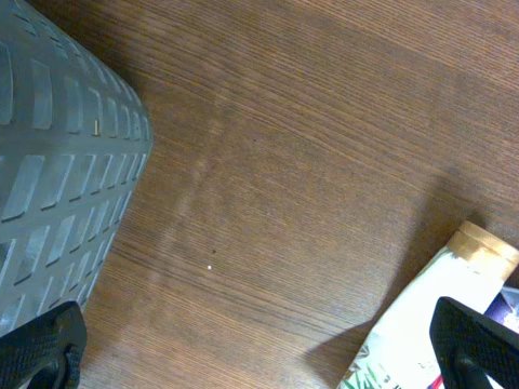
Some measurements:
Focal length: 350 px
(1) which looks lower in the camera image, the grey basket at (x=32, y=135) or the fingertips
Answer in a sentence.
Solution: The fingertips are lower in the camera image.
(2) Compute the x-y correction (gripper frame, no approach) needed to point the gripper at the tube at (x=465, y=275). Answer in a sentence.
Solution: The alignment correction needed for the tube at (x=465, y=275) in the end effector's frame is 15.8 cm right and 10.1 cm down.
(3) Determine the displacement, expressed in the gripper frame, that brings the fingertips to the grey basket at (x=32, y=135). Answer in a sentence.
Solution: In the end effector's own frame, reaching the grey basket takes a move of 8.0 cm left, 3.7 cm up and 4.9 cm forward.
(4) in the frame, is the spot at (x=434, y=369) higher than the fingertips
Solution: No.
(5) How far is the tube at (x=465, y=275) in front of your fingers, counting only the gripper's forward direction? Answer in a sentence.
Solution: Projected onto the approach axis, the distance from the fingertips to the tube at (x=465, y=275) comes to 14.3 cm.
